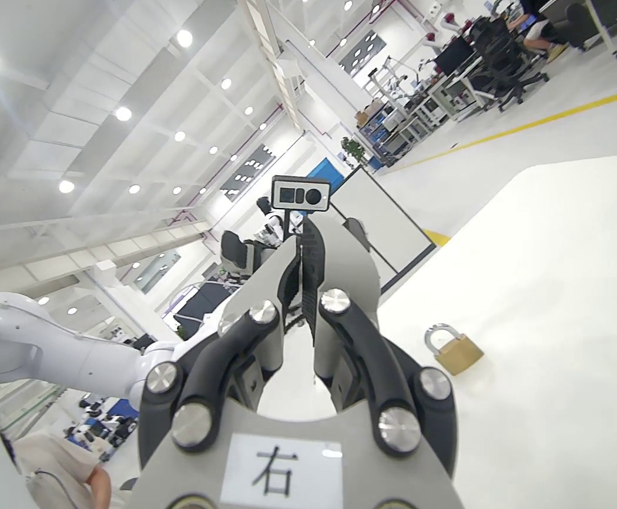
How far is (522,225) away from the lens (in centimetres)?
43.8

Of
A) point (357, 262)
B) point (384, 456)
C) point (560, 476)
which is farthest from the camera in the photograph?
point (560, 476)

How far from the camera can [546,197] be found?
44.1cm

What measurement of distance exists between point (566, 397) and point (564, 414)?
0.015m

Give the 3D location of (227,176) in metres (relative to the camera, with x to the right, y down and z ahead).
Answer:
(-2.038, -2.021, 6.997)

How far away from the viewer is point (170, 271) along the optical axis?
22.784 ft

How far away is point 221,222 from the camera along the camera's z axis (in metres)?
7.448

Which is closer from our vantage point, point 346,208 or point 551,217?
point 551,217

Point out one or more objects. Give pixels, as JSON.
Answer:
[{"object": "curved steel shackle", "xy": [428, 335]}]

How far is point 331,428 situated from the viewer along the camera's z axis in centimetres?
7.1

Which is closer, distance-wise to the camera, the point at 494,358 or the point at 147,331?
the point at 494,358

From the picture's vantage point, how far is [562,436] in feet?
0.708

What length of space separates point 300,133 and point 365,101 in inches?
67.97

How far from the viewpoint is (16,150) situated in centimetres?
295.6

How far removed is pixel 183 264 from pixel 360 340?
25.322ft

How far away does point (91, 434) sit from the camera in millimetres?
4642

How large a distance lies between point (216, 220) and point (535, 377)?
25.384 ft

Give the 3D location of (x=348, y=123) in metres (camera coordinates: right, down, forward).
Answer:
(0.945, -2.947, 6.208)
